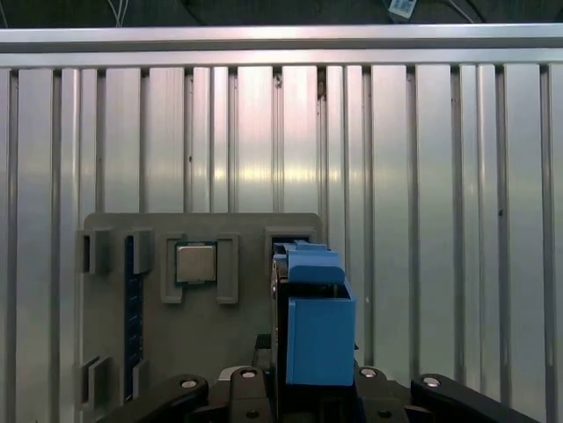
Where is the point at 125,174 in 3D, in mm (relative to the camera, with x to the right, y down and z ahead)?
(-138, -37, 312)

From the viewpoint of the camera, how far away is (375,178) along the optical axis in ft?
1.019

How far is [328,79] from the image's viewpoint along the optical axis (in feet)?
1.026

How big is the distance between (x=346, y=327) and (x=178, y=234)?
21.4 centimetres

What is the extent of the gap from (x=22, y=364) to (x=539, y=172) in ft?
1.621

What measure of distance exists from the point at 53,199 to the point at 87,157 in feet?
0.163

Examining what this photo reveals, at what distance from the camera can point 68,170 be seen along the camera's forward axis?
31.3 centimetres

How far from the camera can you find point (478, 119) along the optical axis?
1.027ft

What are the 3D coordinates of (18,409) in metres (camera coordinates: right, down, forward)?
(-0.233, 0.172, 0.308)

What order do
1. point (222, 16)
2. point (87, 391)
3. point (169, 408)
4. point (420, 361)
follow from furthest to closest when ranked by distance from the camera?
point (222, 16) > point (420, 361) > point (87, 391) > point (169, 408)

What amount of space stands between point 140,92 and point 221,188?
0.381 ft

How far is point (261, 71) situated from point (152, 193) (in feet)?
0.482

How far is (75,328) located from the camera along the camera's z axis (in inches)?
12.13

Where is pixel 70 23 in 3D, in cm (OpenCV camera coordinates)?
(-70.9, -65.2, 117.2)

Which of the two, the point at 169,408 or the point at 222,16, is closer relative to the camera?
the point at 169,408

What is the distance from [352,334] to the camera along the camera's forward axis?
107 mm

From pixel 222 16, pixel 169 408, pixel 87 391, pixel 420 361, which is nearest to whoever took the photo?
pixel 169 408

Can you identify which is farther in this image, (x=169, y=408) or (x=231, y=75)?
(x=231, y=75)

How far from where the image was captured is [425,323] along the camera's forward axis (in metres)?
0.307

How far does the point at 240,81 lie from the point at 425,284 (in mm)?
244

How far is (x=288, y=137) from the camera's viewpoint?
12.29 inches

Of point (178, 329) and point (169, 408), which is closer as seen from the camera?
point (169, 408)

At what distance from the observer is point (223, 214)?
30.2 cm
